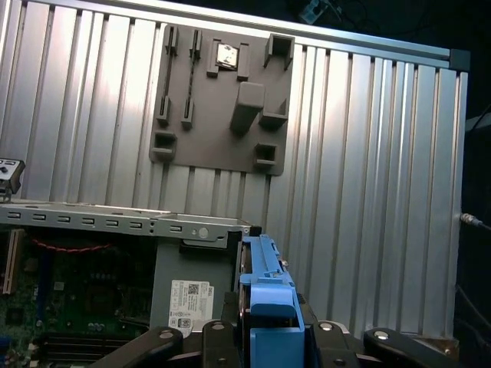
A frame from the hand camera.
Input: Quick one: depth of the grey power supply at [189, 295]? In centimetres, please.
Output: Approx. 30.3 centimetres
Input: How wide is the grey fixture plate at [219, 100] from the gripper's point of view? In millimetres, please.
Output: Approx. 200 millimetres
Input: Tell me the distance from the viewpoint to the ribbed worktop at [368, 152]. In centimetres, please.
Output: Approx. 50.0 centimetres
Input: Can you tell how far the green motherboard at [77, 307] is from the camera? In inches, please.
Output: Approx. 16.5 inches
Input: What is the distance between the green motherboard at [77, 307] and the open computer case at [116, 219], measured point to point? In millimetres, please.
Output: Approx. 223 millimetres
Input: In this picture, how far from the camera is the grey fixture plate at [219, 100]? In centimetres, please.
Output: Approx. 46.9 centimetres
